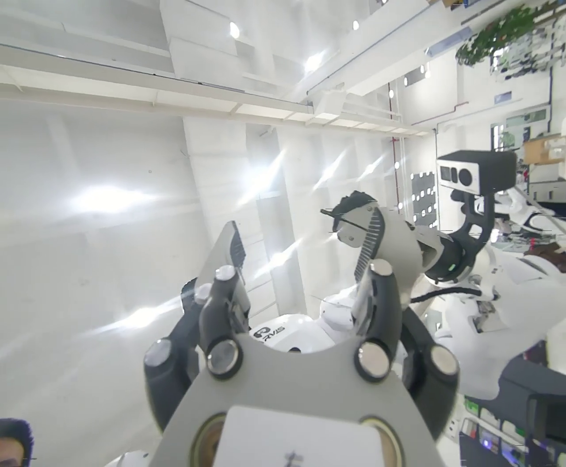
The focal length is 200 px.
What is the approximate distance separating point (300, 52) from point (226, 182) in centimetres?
433.0

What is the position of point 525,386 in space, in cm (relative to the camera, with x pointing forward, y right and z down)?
(279.2, 324.5, 241.5)

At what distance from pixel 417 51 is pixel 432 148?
4.54m

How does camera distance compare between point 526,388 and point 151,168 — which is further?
point 151,168

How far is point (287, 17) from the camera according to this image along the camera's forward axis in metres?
5.34

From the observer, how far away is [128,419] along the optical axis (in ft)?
13.89

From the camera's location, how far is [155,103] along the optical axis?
13.030 ft

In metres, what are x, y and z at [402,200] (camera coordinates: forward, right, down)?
(8.333, 4.335, -0.783)

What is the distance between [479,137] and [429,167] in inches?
64.27

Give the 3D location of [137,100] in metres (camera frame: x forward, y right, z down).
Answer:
(3.722, -3.070, -2.233)

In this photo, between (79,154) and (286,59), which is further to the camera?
(286,59)

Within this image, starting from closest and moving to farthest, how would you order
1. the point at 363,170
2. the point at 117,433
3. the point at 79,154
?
the point at 79,154, the point at 117,433, the point at 363,170

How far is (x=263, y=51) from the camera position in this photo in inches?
198.54

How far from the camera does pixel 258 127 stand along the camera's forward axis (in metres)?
5.69

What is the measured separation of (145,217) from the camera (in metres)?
4.24

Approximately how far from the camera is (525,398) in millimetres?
2781

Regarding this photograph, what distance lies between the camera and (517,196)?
1.88 m

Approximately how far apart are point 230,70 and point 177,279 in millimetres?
5158

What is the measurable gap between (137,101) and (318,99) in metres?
4.30

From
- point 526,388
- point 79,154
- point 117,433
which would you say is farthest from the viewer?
point 117,433

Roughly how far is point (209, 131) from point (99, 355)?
5.37 metres

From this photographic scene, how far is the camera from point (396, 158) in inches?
330.97
